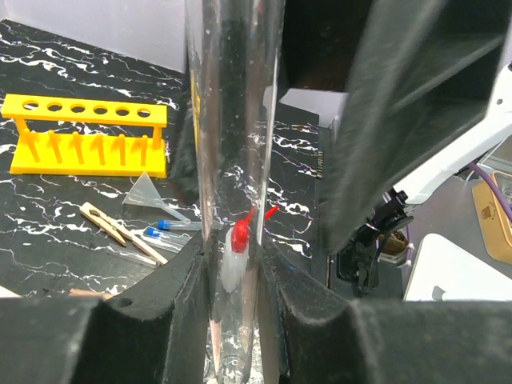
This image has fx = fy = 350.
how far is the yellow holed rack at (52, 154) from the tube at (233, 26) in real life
56.0 cm.
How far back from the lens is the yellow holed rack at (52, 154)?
54.1 cm.
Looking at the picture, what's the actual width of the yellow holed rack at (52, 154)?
11.7 cm.
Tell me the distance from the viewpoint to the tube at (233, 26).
6.4 cm.
